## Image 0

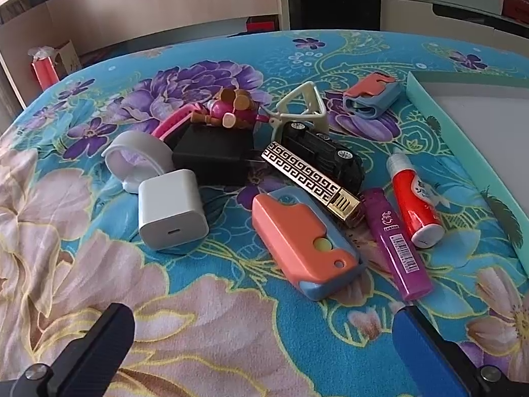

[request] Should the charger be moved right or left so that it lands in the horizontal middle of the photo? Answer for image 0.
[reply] right
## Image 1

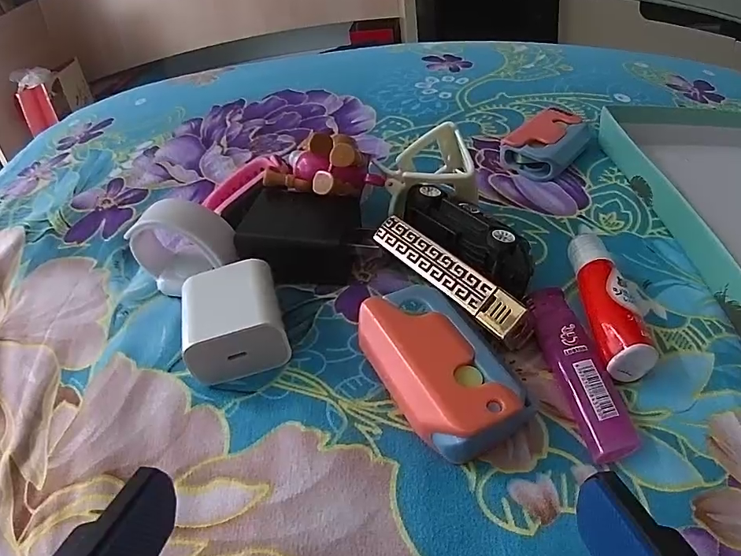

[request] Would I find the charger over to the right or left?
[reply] left
